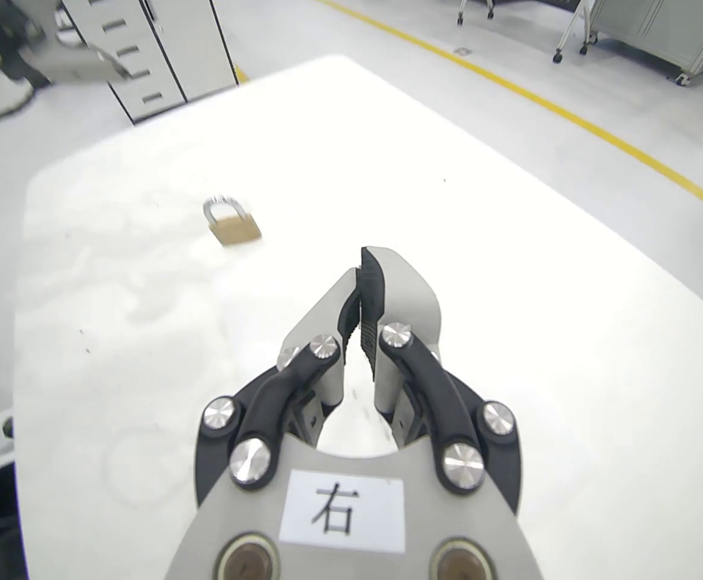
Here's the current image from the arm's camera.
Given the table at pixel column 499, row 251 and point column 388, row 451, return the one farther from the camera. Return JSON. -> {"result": "table at pixel column 499, row 251"}
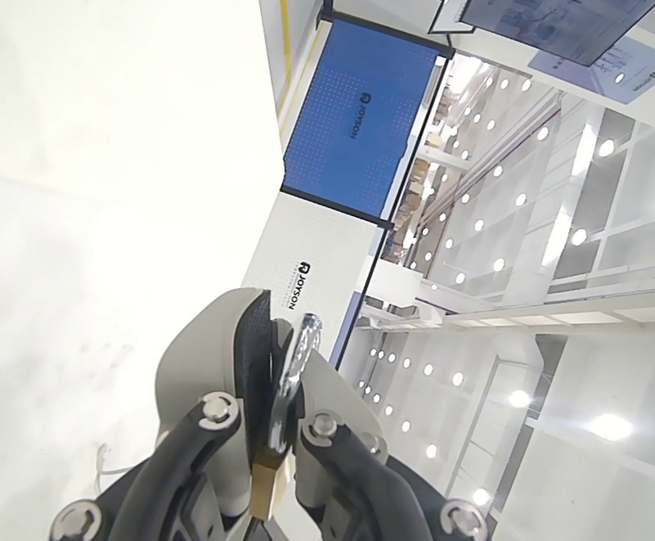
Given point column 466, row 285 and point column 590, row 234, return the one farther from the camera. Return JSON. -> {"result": "point column 466, row 285"}
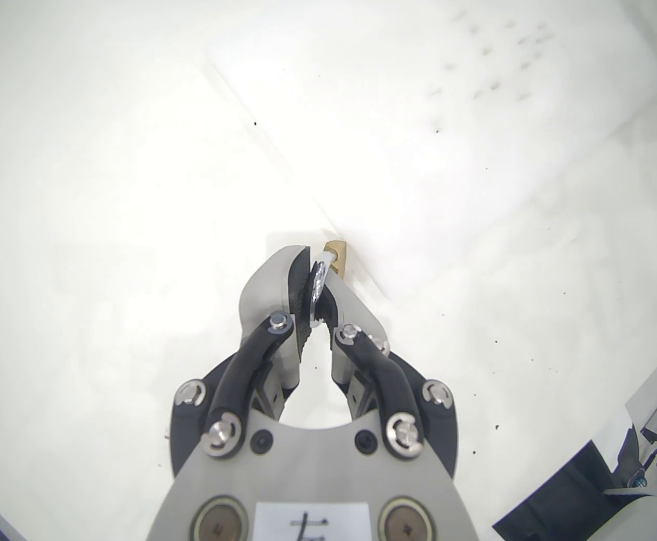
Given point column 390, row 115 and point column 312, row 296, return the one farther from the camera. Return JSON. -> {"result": "point column 390, row 115"}
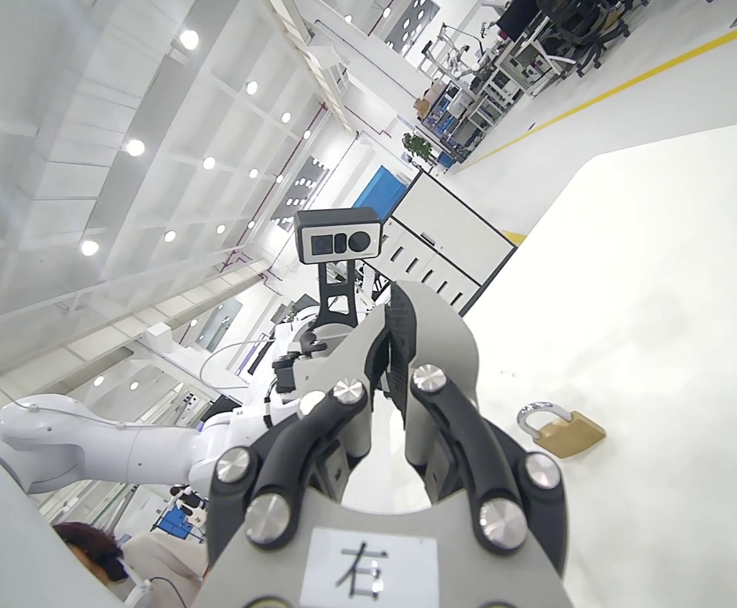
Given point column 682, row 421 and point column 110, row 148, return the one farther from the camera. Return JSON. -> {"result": "point column 110, row 148"}
